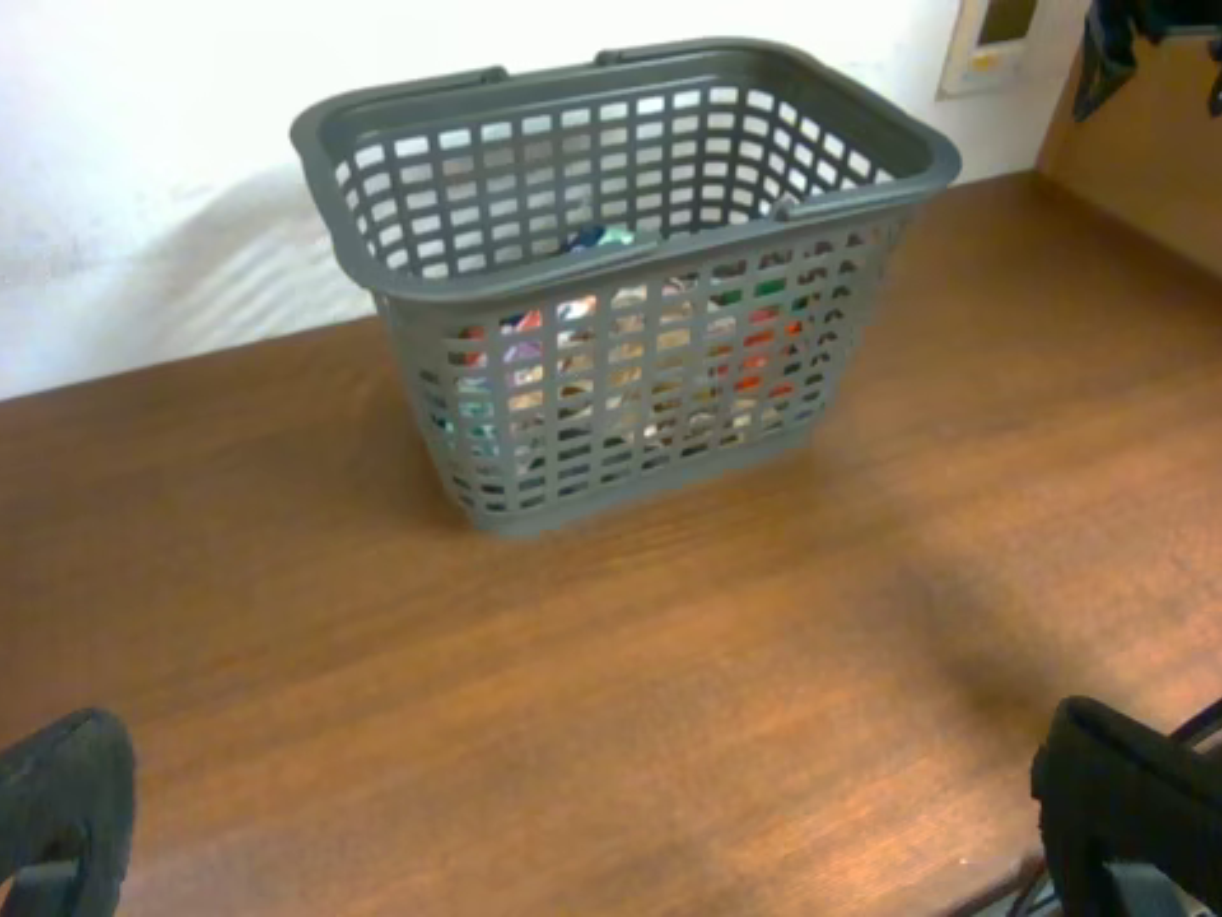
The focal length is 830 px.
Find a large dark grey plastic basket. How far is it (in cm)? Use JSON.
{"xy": [568, 447], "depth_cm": 60.7}
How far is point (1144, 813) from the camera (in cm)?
7.8
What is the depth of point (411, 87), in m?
0.65
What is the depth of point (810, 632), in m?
0.62
